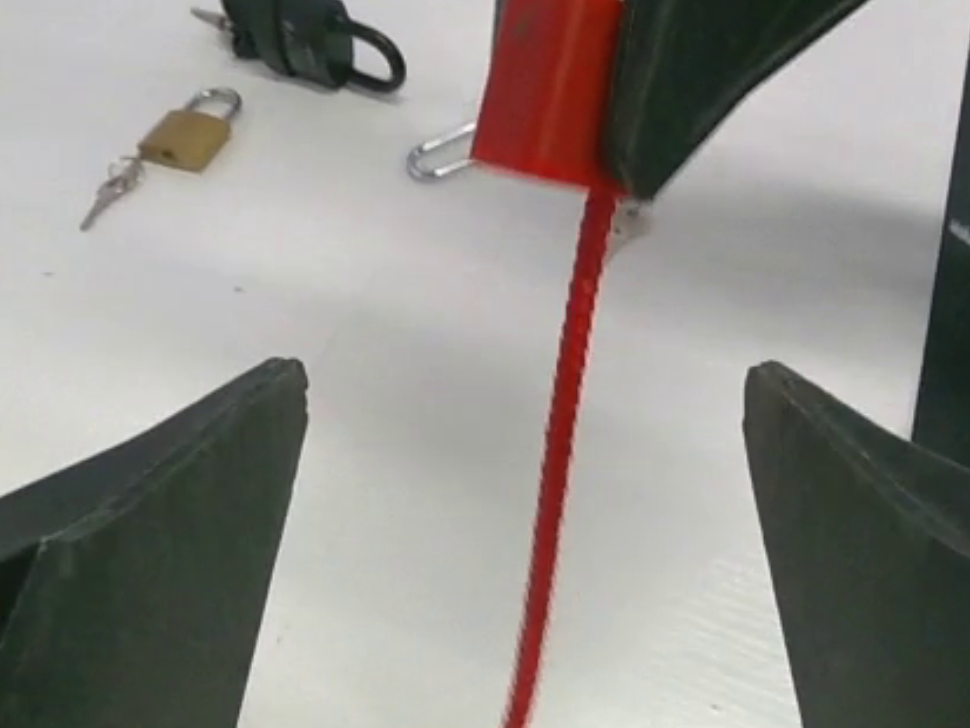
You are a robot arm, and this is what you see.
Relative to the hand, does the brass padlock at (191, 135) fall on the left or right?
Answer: left
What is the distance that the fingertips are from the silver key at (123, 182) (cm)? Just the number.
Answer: 38.1
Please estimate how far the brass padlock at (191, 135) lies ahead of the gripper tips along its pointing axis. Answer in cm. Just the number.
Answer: 27.4
